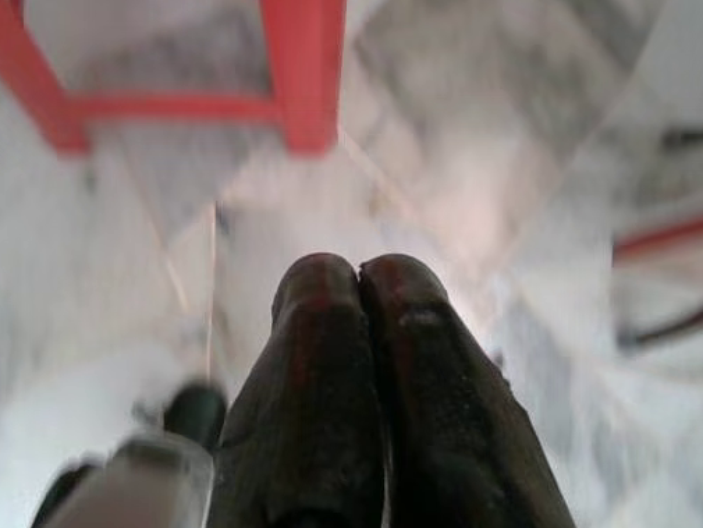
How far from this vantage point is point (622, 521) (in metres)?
0.736

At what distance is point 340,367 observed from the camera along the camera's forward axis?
6.3cm

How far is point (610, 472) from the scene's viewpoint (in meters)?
0.734

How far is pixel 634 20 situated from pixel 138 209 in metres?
0.719

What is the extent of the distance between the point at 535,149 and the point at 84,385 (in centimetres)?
62.1

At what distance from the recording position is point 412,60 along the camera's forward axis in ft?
2.318

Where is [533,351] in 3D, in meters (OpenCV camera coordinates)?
(0.227, 0.109, 0.720)

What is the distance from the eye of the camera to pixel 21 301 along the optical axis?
621 millimetres

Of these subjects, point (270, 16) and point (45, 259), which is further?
point (45, 259)

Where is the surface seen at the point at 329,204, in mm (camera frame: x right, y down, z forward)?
(-28, -73, 681)

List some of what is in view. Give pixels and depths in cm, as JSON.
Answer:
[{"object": "red plastic stool", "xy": [304, 36], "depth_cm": 37.9}]

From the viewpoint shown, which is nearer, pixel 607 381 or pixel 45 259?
pixel 45 259

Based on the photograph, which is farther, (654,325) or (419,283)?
(654,325)

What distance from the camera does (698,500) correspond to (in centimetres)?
75.4

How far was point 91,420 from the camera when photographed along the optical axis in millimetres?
630

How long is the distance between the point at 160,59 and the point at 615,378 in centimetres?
69.2

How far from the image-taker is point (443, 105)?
27.97 inches

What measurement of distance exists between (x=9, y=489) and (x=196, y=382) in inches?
9.19
